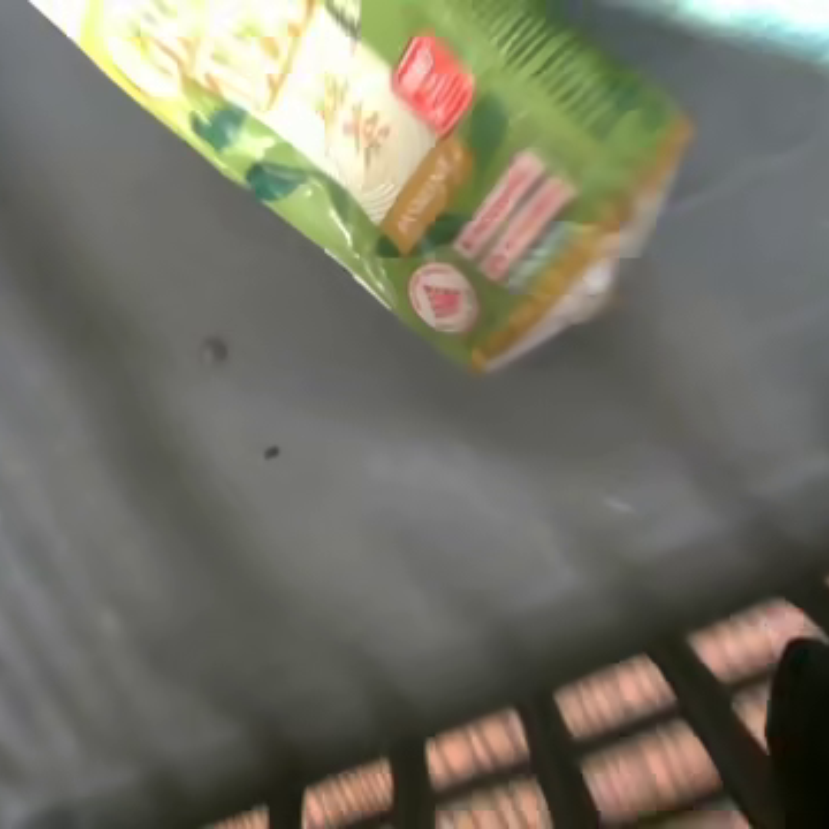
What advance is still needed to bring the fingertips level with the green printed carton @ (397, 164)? Projected onto the approach axis, the distance from the fingertips to the green printed carton @ (397, 164) comes to 0.079 meters.
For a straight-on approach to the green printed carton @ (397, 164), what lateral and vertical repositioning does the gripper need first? Aligning the claw with the green printed carton @ (397, 164) in the gripper's own frame takes 0.007 meters to the right and 0.053 meters up.
